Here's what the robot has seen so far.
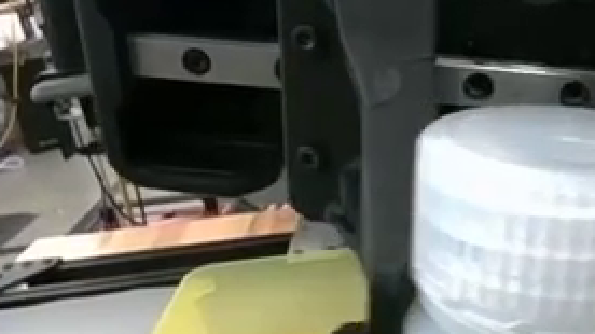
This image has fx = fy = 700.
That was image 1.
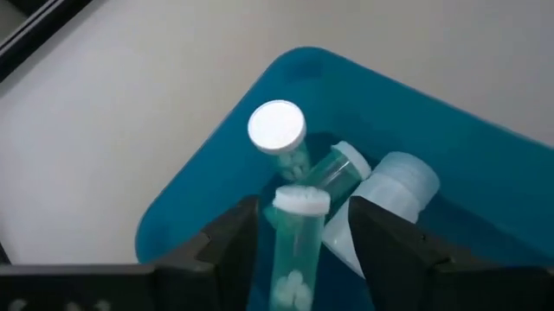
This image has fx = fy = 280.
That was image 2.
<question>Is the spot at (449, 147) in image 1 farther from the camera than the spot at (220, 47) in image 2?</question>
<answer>No</answer>
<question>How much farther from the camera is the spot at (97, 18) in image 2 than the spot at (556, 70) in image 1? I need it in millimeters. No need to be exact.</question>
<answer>137 millimetres</answer>
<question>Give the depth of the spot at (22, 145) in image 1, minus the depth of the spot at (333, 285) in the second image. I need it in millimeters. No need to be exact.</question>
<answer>4102 millimetres</answer>
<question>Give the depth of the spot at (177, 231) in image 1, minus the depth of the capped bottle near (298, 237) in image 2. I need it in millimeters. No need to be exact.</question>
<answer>638 millimetres</answer>
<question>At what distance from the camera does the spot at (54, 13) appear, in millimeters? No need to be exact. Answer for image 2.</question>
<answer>279 millimetres</answer>
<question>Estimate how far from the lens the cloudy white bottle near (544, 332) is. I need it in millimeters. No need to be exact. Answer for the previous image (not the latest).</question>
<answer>63 millimetres</answer>
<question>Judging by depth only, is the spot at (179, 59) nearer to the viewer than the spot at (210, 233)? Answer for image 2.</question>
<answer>No</answer>
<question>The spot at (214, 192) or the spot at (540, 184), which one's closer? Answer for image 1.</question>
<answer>The spot at (540, 184)</answer>
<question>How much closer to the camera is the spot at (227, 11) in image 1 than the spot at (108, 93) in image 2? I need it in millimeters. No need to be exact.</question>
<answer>80 millimetres</answer>
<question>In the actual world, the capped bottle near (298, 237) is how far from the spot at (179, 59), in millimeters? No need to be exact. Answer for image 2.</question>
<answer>196 millimetres</answer>
